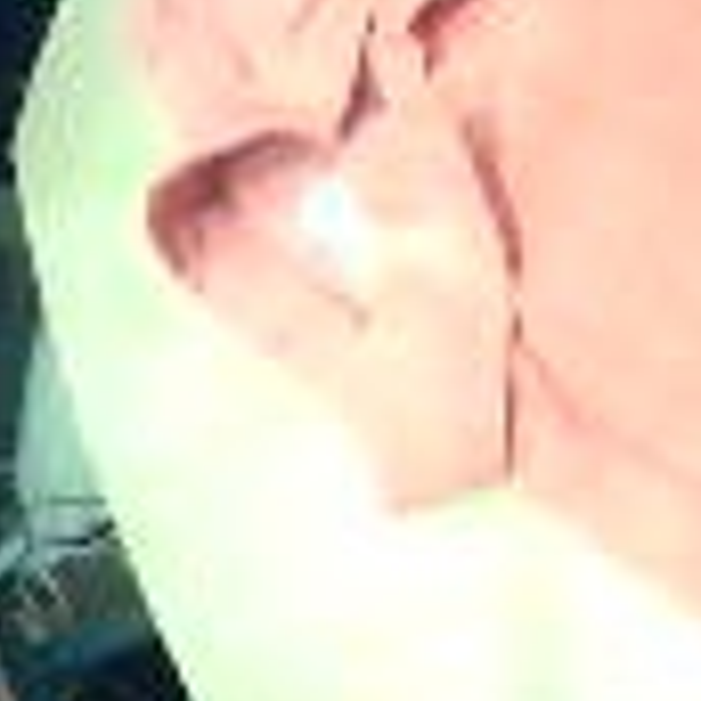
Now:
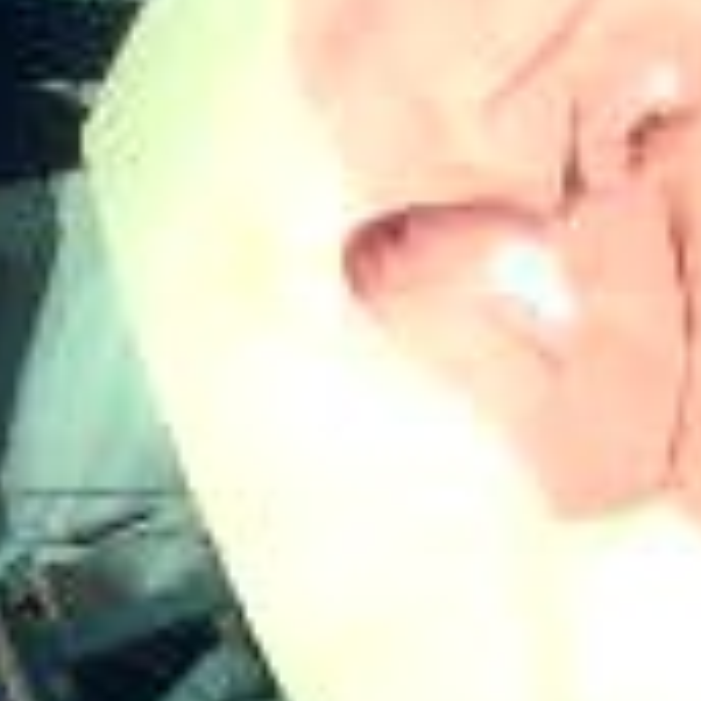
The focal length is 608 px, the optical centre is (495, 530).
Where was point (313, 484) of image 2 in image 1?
[218, 550]
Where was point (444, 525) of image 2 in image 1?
[343, 615]
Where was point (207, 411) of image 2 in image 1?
[123, 456]
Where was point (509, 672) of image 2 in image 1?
out of view
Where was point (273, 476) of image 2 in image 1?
[183, 535]
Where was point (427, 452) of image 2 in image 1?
[319, 529]
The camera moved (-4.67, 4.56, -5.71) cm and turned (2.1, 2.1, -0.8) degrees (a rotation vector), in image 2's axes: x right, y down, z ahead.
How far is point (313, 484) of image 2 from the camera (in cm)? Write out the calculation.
Same point in image 1: (218, 550)
Lens distortion: too large to triangulate
Estimated depth ~ 34.7 cm
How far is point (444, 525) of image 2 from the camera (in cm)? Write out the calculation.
Same point in image 1: (343, 615)
Lens distortion: small
With the camera's turn undone = (343, 615) rotated by (-2.1, -2.1, 0.8) degrees = (317, 636)
Shift in x = 317 - 444 = -127 px
Pixels from centre = 317 - 495 = -178 px
Depth = (focal length * move right - pixels from centre * move ahead) / shift = (608 * (-4.67) - (-178) * (-5.71)) / (-127) = (-2839.36 - 1016.38) / (-127) = -3855.74 / (-127) = 30.4 cm
